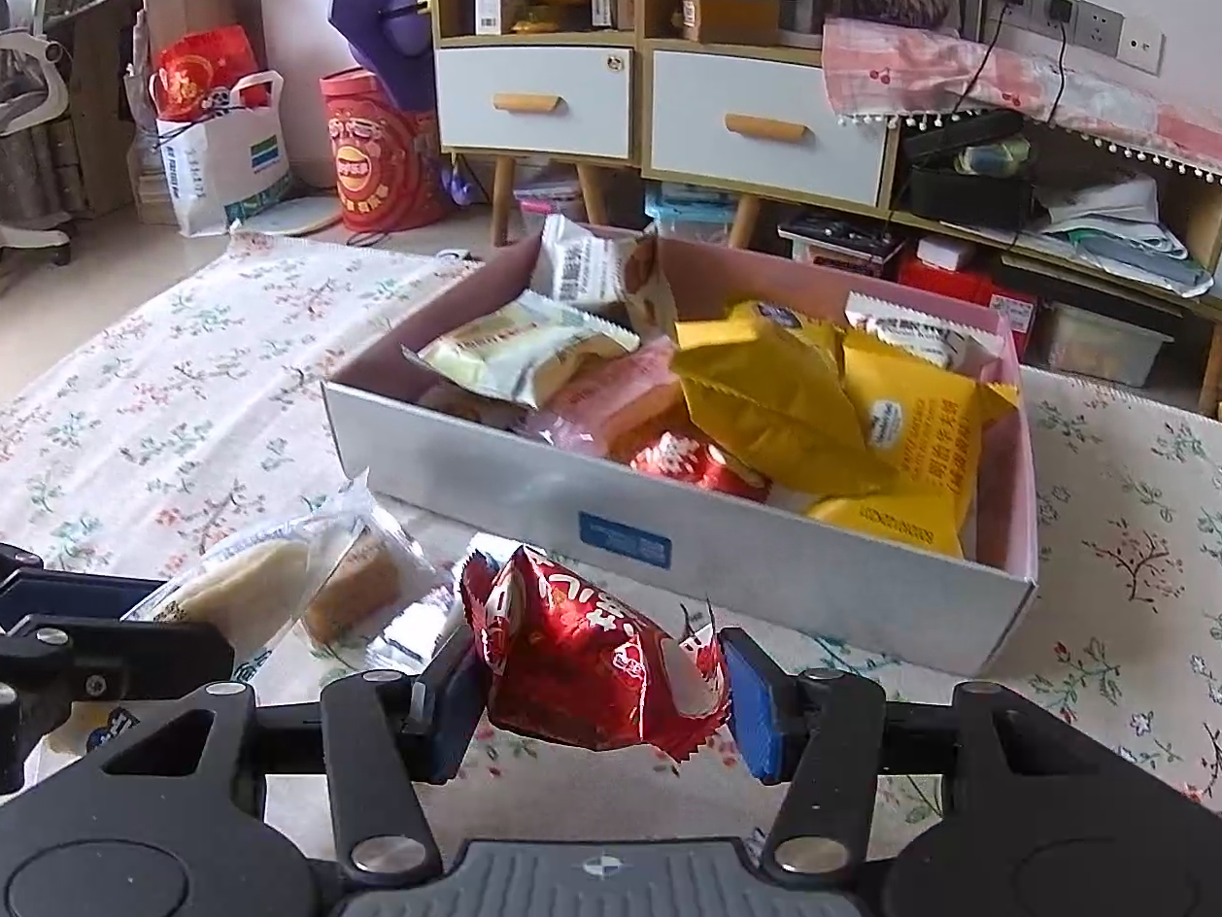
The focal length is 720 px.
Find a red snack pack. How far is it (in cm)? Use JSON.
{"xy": [589, 672], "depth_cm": 12.4}
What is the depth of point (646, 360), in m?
0.296
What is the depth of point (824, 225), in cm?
104.7
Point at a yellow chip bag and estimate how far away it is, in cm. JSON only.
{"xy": [761, 387], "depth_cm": 20.8}
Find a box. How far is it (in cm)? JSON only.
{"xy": [712, 14], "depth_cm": 90.1}
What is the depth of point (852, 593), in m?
0.203
